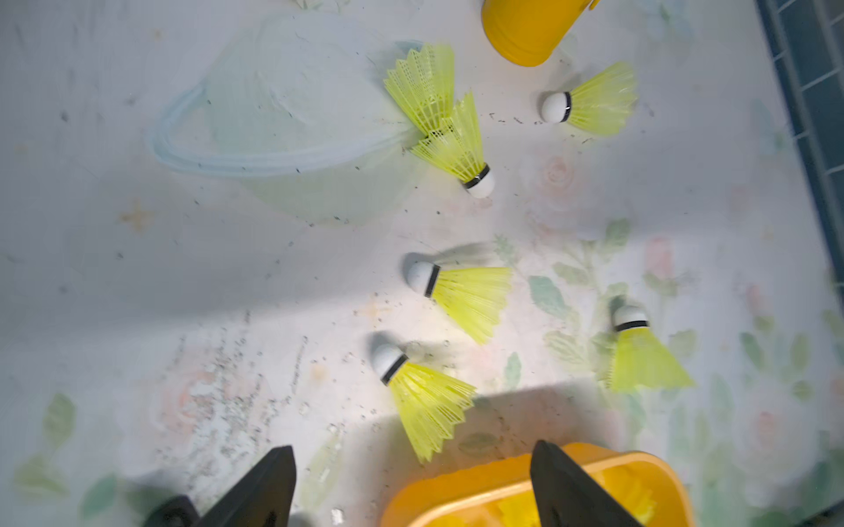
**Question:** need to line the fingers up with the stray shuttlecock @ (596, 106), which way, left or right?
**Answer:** right

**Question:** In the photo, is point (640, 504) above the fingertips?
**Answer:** no

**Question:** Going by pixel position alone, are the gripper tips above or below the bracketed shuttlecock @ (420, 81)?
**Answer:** below

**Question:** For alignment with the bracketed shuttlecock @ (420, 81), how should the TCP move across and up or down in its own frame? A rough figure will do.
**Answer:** right 0.01m, up 0.11m

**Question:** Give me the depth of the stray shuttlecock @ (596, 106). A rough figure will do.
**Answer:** approx. 0.30m

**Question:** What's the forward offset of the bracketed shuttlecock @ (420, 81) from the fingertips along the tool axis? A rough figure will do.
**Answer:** approx. 0.23m

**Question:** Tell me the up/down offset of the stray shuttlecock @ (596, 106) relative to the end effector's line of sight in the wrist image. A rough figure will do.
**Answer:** up 0.10m

